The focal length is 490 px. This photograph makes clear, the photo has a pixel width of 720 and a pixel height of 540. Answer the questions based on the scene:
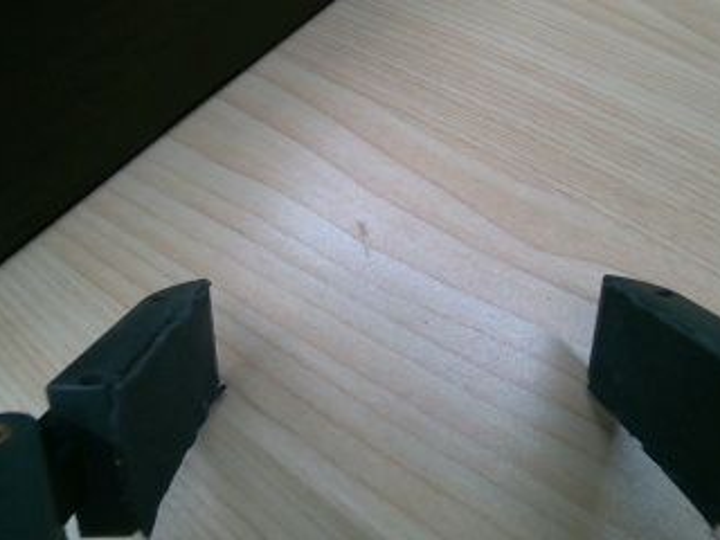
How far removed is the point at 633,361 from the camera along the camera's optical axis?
0.077 m

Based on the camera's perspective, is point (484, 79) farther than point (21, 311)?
Yes

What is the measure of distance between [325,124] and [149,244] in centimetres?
5.7

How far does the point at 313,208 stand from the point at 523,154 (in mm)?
58

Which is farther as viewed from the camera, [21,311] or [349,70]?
[349,70]

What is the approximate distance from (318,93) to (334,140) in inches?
0.77

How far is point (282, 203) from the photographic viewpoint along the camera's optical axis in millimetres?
123

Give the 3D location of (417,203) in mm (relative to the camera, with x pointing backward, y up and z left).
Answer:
(-124, 17, -14)

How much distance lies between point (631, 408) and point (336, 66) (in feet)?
0.399

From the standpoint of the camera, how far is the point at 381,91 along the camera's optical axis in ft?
0.472

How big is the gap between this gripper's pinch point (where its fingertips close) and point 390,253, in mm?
11

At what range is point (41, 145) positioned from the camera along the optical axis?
0.106m

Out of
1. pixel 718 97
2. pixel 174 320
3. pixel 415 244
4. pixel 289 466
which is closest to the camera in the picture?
pixel 174 320

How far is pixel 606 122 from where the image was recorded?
0.451ft

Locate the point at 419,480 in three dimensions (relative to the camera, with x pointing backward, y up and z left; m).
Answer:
(-0.092, -0.040, -0.011)

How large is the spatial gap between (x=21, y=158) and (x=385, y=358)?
89 millimetres

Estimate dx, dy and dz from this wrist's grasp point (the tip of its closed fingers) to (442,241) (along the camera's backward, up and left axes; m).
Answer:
(-0.006, 0.013, -0.011)

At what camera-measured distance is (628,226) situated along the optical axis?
12.0cm

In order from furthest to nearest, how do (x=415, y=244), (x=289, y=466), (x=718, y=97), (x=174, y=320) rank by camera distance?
(x=718, y=97)
(x=415, y=244)
(x=289, y=466)
(x=174, y=320)

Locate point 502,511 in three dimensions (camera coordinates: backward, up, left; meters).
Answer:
(-0.089, -0.044, -0.026)

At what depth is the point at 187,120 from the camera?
0.450ft

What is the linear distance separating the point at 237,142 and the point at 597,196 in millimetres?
96

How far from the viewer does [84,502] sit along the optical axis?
6.0 cm

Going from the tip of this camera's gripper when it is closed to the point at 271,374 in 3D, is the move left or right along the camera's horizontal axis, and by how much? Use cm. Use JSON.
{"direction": "left", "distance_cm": 2.8}

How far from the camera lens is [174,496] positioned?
0.296ft

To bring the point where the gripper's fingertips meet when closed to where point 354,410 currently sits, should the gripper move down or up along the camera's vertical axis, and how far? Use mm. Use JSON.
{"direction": "down", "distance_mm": 22}
